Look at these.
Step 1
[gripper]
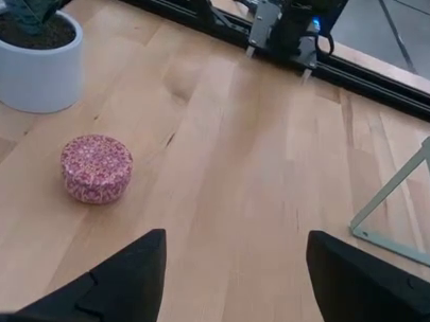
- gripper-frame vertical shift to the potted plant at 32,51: 6 cm up
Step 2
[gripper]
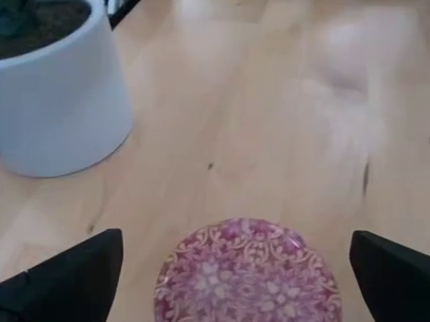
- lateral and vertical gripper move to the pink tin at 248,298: 0 cm right, 2 cm down
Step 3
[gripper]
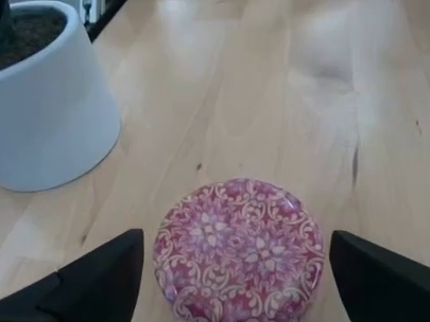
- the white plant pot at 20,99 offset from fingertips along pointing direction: 8 cm
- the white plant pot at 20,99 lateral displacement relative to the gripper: 10 cm left
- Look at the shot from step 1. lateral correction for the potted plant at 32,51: left
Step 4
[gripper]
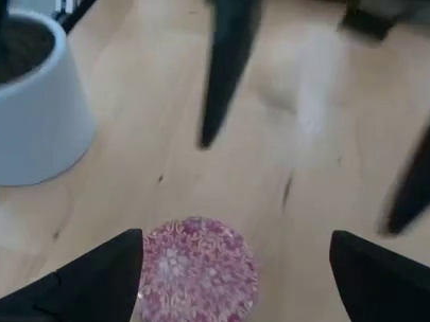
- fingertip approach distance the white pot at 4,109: 9 cm
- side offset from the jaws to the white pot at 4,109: 12 cm left
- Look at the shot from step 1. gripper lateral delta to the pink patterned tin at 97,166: 11 cm left
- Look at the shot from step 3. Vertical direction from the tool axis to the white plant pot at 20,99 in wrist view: up
